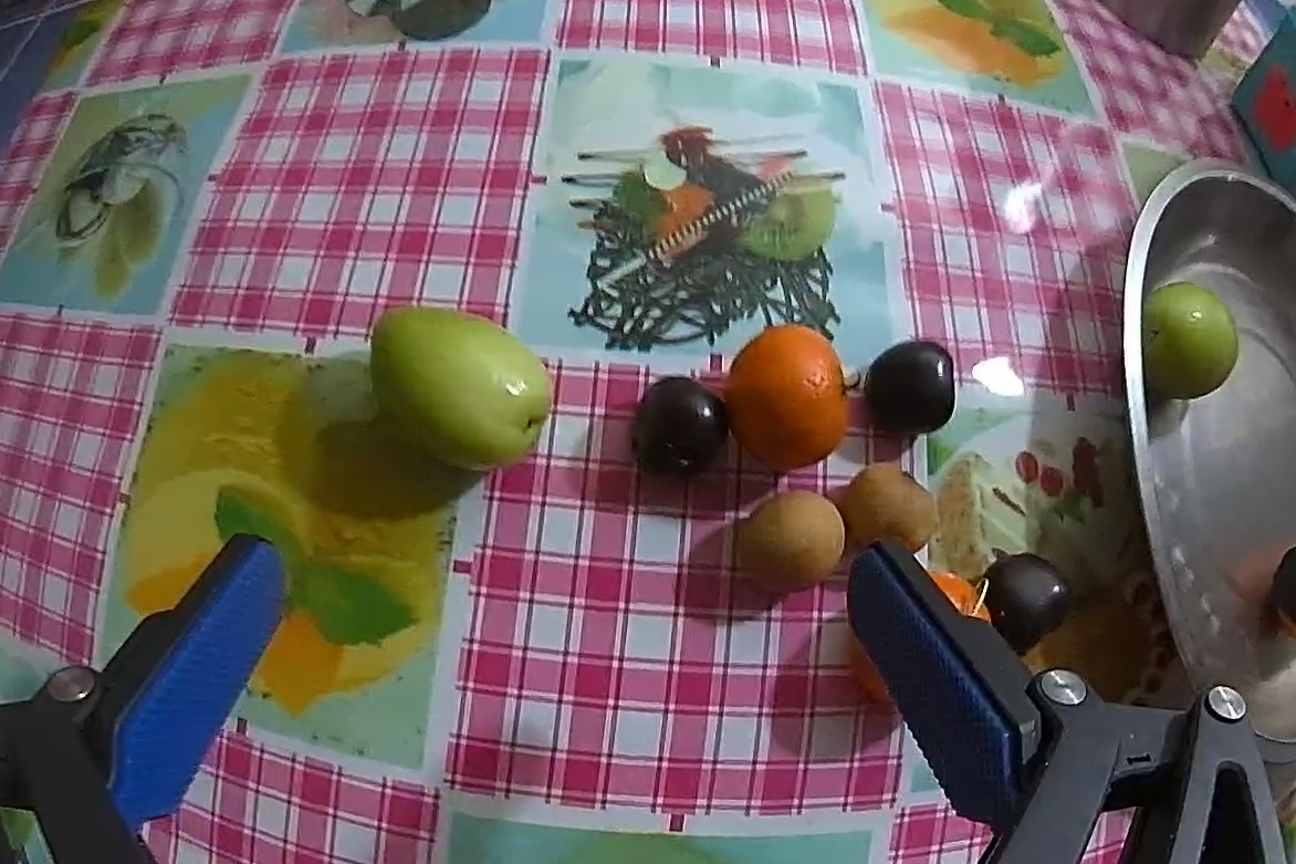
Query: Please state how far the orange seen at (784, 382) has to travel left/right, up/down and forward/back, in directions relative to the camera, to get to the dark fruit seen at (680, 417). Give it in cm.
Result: 2.4 left, 0.9 down, 1.0 forward
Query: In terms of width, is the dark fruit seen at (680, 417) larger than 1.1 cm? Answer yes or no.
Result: Yes
